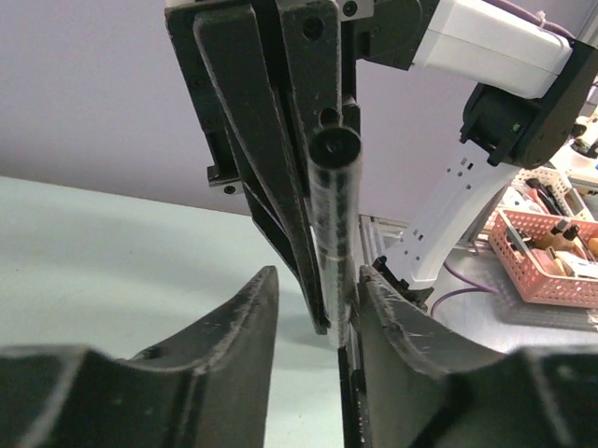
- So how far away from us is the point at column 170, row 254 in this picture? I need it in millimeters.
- 675 mm.
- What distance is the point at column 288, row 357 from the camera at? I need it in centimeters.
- 56.9 cm.
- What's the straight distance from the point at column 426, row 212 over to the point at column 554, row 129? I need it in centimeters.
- 16.3 cm.
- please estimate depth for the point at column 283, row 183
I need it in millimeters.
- 152 mm.
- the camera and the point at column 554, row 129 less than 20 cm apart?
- No.
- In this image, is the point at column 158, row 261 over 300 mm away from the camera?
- Yes.
